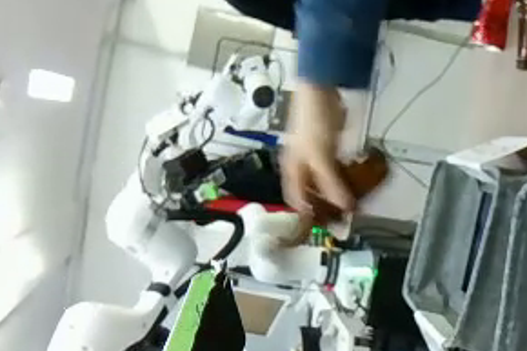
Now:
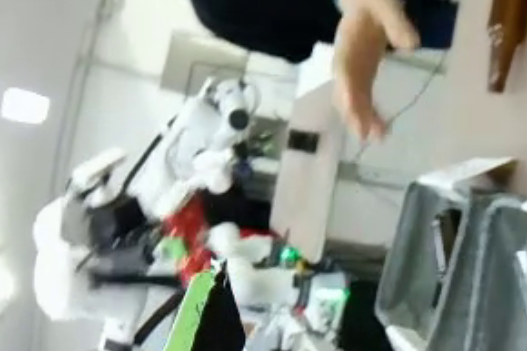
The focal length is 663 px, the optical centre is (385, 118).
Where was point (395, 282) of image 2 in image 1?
[423, 265]
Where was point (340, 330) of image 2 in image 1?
[369, 307]
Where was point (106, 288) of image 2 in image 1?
moved
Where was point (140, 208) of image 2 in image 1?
moved
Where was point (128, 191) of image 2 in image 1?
moved
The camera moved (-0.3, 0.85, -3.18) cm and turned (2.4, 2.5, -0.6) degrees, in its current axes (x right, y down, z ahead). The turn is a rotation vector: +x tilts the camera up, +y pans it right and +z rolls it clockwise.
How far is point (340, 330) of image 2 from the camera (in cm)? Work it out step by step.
In image 1: (369, 307)
Lens distortion: too large to triangulate
Depth by eye ~ 197.8 cm
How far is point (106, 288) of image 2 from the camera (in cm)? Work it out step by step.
In image 1: it moved, so can't triangulate
Depth by eye ~ 87.3 cm
